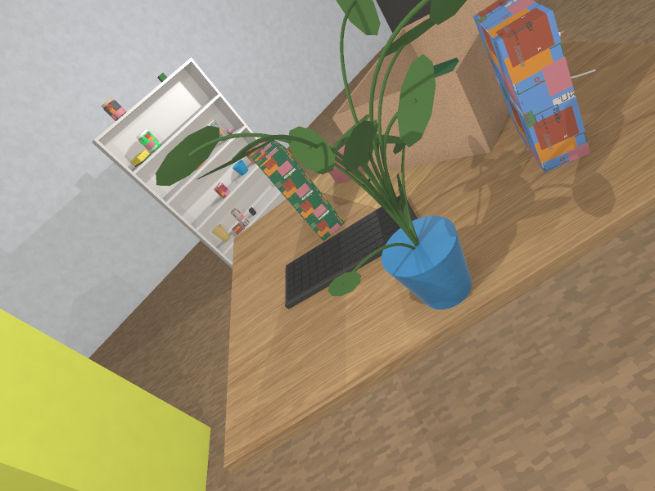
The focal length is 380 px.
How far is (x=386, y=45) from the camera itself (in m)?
0.31

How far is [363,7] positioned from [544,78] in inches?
10.30

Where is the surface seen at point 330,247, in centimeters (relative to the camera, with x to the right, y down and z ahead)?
(0.6, 0.4, 77.8)

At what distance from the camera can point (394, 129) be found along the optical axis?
782 mm

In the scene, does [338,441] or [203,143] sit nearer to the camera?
[203,143]

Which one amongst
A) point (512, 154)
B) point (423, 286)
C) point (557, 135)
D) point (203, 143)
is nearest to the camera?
point (203, 143)

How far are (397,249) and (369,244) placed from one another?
0.19 m

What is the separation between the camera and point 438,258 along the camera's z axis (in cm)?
46.3

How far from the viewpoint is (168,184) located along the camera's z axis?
1.323ft

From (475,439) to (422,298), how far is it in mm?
810

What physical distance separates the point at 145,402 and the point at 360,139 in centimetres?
164.3

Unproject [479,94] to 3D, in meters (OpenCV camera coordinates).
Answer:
(0.273, -0.272, 0.678)

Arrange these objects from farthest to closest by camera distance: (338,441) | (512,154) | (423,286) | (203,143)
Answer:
(338,441), (512,154), (423,286), (203,143)

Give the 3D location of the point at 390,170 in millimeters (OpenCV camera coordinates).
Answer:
(149, -175, 882)

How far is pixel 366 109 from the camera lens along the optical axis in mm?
776

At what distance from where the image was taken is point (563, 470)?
0.93 m

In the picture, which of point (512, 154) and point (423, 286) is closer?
point (423, 286)

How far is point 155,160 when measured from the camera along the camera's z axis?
233.6 centimetres

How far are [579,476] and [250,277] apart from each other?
92.8 centimetres

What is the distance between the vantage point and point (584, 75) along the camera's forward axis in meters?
0.70

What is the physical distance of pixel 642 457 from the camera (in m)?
0.87

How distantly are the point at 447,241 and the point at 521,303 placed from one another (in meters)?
0.99

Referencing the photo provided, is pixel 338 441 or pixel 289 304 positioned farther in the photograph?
pixel 338 441
